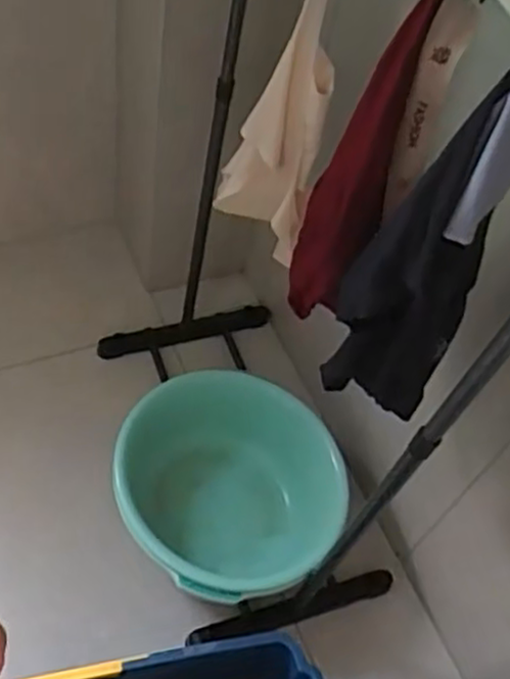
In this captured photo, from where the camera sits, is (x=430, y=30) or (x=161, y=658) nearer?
(x=430, y=30)

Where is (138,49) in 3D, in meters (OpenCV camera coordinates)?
(-0.209, -0.519, 1.319)

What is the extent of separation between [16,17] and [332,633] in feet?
3.93

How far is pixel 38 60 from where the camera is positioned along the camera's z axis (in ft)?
4.45

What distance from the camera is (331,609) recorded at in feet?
4.42

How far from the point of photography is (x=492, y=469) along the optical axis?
1081 millimetres

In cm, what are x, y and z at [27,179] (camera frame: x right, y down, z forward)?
(-47.5, -33.4, 153.1)

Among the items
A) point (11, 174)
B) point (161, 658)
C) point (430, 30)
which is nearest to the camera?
point (430, 30)

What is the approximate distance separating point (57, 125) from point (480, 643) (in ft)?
3.91

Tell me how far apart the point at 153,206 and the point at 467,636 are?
99.0 centimetres

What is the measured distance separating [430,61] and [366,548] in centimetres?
92.5

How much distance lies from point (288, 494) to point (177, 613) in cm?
28.4

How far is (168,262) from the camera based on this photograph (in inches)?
64.07

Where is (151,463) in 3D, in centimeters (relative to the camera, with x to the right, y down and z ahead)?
(-18.2, 21.7, 132.2)

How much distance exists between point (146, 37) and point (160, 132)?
0.22m

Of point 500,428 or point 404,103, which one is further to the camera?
point 500,428

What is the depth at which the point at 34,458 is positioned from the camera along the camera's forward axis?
56.09 inches

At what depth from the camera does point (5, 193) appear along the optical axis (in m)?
1.54

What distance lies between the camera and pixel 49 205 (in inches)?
61.76

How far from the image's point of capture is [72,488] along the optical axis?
1413mm

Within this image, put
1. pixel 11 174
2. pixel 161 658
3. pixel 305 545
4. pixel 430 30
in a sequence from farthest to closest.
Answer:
pixel 11 174, pixel 305 545, pixel 161 658, pixel 430 30

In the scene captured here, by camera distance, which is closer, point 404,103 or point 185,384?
point 404,103

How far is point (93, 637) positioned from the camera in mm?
1286
